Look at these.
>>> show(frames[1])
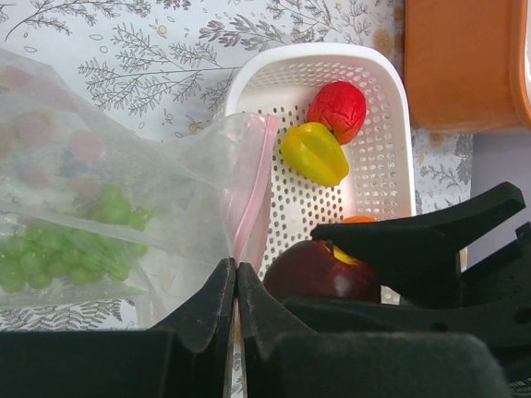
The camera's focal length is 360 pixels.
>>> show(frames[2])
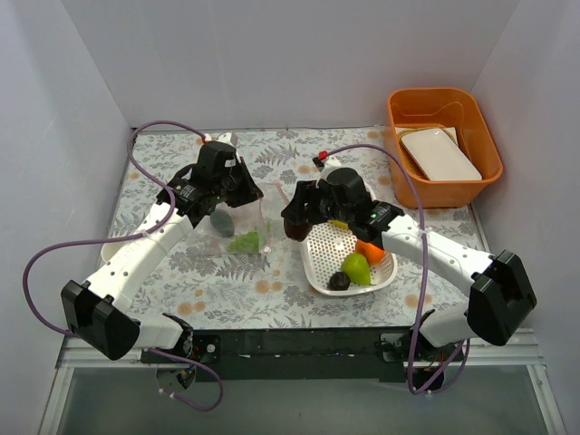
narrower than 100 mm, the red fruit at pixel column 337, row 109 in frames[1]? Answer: Yes
